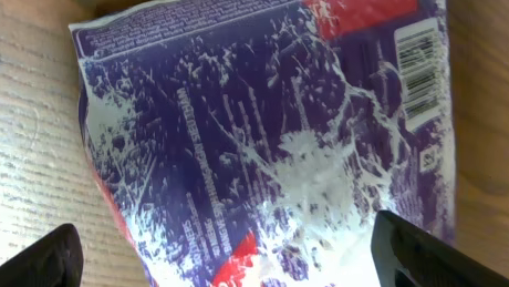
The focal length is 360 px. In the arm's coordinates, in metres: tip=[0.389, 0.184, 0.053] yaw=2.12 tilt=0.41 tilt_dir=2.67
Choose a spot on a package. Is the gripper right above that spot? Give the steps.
Package: pixel (266, 96)
Where the gripper would land: (210, 241)
Gap right in the picture ≈ 0.016 m
Gap up in the picture ≈ 0.039 m
Picture right, in the arm's axes = (cos(yaw), sin(yaw)) = (cos(2.12), sin(2.12)) = (-0.522, 0.853)
Picture up, in the arm's axes = (-sin(yaw), cos(yaw)) = (-0.853, -0.522)
Move = gap right * picture right + gap up * picture up = 0.016 * (-0.522, 0.853) + 0.039 * (-0.853, -0.522) = (-0.042, -0.007) m
New position = tip + move = (0.389, 0.184) + (-0.042, -0.007) = (0.347, 0.177) m
Distance to move = sqrt((-0.042)^2 + (-0.007)^2) = 0.043 m
Lined up (within 0.02 m)? 0.043 >= 0.02, so no
